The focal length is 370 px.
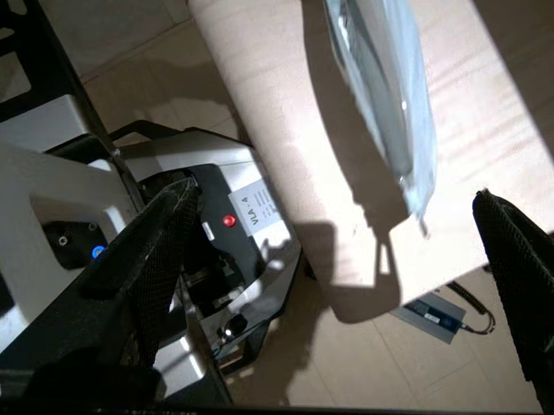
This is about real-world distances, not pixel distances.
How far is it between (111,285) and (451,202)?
0.898ft

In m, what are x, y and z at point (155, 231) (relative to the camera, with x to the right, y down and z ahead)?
(-0.029, 0.006, 0.093)

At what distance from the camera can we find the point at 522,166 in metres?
0.285

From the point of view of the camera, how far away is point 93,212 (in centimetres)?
39.6

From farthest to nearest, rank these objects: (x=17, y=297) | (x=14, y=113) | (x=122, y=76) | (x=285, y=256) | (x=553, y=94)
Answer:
(x=122, y=76), (x=285, y=256), (x=14, y=113), (x=553, y=94), (x=17, y=297)

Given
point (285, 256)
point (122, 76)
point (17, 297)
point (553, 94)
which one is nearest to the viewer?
point (17, 297)

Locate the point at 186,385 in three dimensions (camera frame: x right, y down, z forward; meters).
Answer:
(-0.102, 0.203, 0.431)

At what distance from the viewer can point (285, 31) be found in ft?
0.999

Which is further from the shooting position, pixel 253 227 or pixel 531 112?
pixel 253 227

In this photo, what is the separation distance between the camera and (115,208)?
417 millimetres

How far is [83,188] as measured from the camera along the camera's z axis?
1.209 ft

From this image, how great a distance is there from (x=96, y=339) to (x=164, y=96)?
114.5 centimetres

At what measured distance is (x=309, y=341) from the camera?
1047mm

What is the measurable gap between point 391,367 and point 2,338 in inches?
39.09

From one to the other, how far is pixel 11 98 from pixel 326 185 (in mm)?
406

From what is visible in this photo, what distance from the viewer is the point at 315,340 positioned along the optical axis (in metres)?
1.044

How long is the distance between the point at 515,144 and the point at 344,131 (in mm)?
139

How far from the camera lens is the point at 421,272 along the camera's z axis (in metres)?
0.287

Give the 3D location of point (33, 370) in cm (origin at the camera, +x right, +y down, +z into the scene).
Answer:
(-3.8, 2.5, 6.1)

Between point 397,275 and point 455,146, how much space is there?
114mm

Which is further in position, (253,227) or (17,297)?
(253,227)

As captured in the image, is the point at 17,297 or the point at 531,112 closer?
the point at 17,297

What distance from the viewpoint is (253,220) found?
0.815 metres
